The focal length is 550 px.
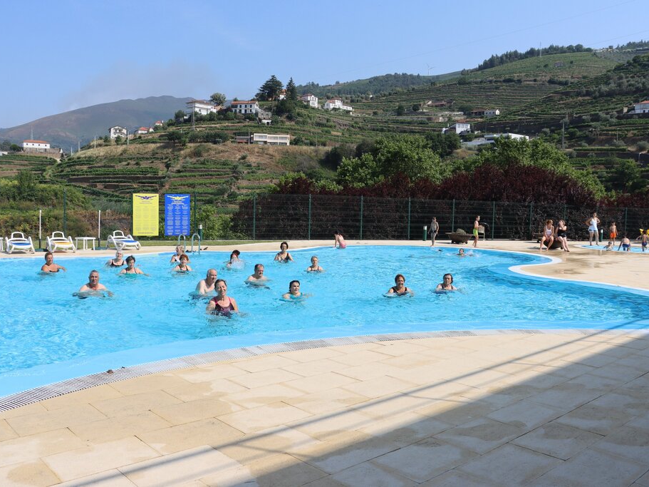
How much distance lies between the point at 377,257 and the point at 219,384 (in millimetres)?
14302

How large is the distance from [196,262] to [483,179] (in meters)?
16.6

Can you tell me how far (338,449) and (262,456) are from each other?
43 centimetres

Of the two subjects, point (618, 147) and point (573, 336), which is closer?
point (573, 336)

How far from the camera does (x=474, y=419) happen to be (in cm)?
359

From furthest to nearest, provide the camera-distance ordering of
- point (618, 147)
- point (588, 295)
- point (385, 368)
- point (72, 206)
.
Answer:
point (618, 147)
point (72, 206)
point (588, 295)
point (385, 368)

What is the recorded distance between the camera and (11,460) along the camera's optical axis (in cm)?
288

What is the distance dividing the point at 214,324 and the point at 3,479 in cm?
594

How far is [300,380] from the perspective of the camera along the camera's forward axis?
4471 mm

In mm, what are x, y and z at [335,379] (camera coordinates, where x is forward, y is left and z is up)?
(4509, -93, -1111)

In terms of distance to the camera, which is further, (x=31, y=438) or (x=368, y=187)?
(x=368, y=187)

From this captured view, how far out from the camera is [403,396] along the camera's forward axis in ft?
13.3

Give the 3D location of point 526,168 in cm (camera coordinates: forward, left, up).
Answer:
(2770, -1008, 374)

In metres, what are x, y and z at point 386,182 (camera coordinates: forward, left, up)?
(26.48, -2.97, 2.93)

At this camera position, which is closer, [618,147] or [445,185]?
[445,185]

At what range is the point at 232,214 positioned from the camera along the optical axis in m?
22.8

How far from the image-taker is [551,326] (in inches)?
276

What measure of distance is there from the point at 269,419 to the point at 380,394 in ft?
3.08

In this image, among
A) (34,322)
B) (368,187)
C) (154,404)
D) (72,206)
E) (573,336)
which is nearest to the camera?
(154,404)

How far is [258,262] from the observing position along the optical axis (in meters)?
15.7

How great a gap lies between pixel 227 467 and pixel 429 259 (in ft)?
51.3

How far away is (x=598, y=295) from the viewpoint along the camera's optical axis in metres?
10.7

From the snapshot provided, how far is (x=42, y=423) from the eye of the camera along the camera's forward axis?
3446 mm
